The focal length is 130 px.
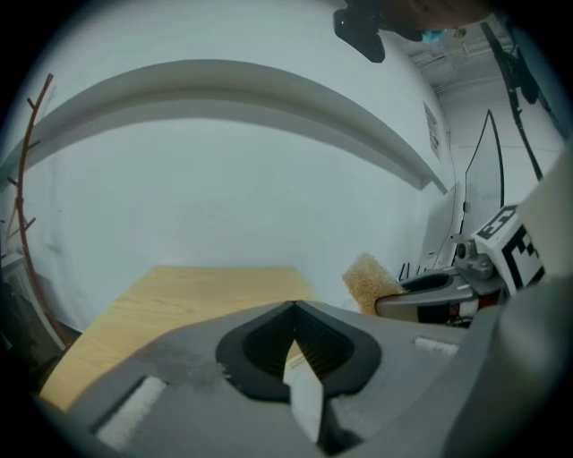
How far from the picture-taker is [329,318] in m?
0.07

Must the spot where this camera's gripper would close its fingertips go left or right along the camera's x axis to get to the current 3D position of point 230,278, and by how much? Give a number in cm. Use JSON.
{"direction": "left", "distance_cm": 20.3}

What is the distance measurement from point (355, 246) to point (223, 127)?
799 millimetres

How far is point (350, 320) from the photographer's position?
0.213 ft

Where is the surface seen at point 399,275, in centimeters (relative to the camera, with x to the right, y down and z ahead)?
(92.3, 36.6, 90.9)

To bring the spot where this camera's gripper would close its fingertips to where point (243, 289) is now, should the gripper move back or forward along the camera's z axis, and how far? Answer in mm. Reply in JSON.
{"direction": "forward", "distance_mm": 267}

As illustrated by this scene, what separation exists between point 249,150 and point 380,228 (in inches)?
31.10

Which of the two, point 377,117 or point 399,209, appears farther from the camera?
point 399,209

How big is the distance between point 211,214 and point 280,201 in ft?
0.85

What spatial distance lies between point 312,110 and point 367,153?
0.34m

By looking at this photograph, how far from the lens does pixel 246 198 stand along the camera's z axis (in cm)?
47.3

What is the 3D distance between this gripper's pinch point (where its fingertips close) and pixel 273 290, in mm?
317

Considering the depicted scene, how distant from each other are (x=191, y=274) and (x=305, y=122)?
72.2 centimetres

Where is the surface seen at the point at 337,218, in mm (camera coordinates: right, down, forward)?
(230, -58, 605)

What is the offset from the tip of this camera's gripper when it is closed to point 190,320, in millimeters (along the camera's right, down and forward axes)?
(-223, 144, 116)

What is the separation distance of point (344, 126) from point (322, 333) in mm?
738

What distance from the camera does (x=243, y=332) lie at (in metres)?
0.06

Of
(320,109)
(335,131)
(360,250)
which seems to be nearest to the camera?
(320,109)

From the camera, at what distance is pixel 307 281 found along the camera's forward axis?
0.63m

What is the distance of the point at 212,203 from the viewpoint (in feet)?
1.44

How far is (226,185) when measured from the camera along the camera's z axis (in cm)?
44.2

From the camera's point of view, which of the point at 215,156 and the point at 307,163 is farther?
the point at 307,163

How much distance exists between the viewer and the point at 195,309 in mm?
260

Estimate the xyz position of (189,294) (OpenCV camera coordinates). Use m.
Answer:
(-0.274, 0.176, 0.305)

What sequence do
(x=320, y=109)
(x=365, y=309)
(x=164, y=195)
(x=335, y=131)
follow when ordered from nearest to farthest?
(x=365, y=309) < (x=164, y=195) < (x=320, y=109) < (x=335, y=131)

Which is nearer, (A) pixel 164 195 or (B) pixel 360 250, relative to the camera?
(A) pixel 164 195
